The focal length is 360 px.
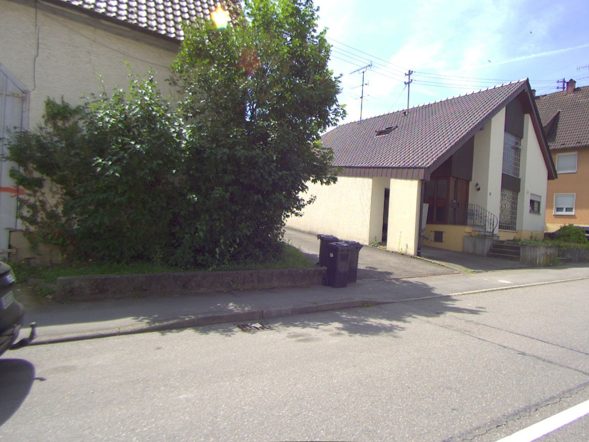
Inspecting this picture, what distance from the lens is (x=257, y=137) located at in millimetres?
8607

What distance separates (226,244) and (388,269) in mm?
4672

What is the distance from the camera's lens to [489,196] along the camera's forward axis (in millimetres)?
16510

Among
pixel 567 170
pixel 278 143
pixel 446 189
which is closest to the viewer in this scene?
pixel 278 143

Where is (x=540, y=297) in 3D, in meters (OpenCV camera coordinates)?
(5.34, 1.60, 7.53)

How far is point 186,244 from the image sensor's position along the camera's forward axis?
7.20 meters

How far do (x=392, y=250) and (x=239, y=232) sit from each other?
7.26 m

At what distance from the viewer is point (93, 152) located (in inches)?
292

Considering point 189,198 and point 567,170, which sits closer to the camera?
point 189,198

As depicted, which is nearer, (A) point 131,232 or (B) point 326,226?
(A) point 131,232

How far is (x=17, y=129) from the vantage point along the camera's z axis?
728 centimetres

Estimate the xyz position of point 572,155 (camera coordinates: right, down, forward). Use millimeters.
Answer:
(19448, -4387, 24251)

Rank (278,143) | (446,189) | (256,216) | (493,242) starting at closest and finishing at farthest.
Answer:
(278,143) → (256,216) → (493,242) → (446,189)

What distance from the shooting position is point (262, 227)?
857 centimetres

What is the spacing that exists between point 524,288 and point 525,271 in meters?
3.12

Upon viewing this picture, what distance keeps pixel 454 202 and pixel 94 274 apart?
47.8ft

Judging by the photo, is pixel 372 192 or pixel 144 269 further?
pixel 372 192

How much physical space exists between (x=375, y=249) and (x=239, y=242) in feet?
22.0

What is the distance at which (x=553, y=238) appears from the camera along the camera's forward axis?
52.5 feet

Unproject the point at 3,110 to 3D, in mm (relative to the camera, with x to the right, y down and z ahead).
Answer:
(-5463, -1990, 7198)

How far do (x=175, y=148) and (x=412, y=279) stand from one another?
609cm

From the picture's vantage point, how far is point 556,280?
1008 centimetres

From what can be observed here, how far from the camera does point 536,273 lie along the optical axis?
1088 centimetres
